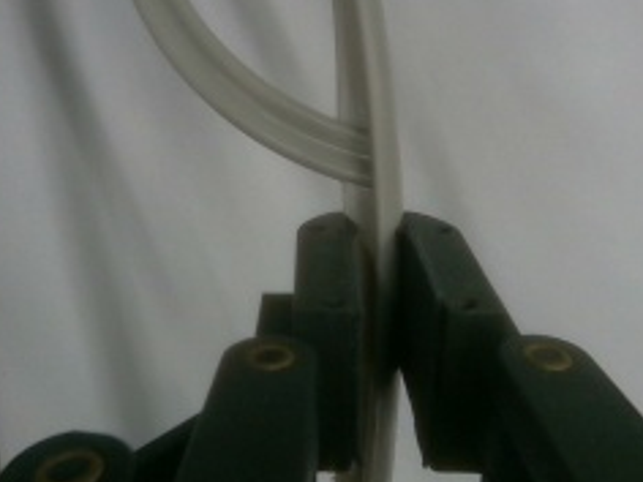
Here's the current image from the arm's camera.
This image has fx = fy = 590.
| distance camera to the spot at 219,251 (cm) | 18 |
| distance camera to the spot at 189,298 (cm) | 18 |
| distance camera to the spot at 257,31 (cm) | 19 |
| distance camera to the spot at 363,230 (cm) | 9 |
